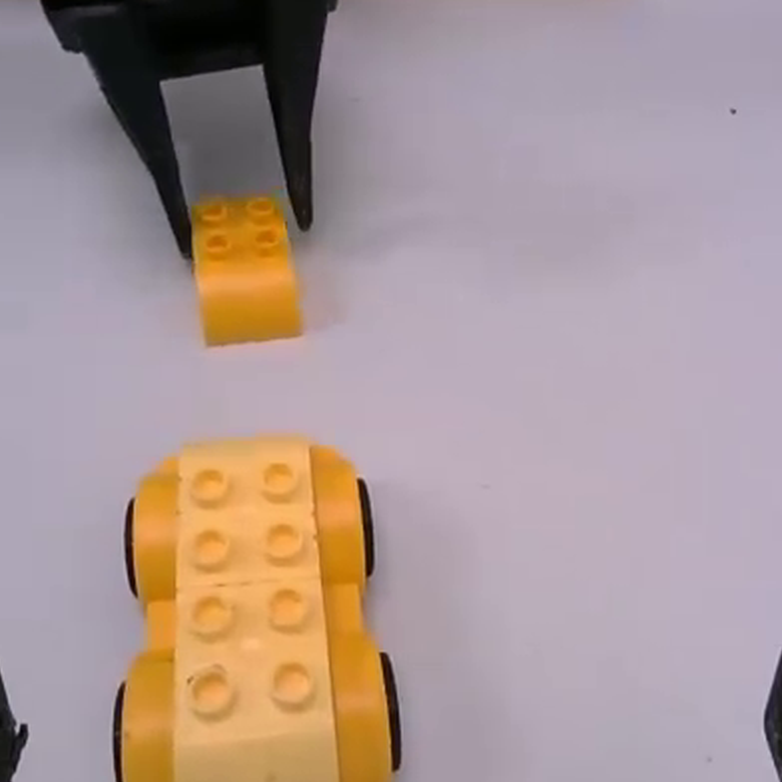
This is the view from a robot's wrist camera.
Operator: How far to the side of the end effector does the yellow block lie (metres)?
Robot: Left by 0.046 m.
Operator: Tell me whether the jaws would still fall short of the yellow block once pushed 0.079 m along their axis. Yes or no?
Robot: Yes.
